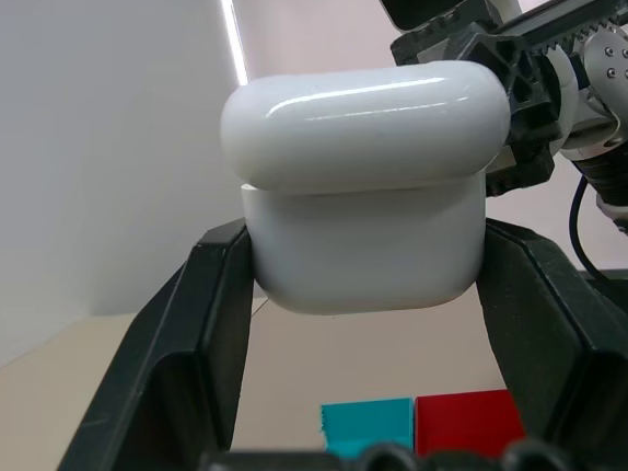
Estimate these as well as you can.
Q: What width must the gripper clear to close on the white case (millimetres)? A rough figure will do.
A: 47 mm
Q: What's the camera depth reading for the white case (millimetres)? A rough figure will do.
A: 81 mm
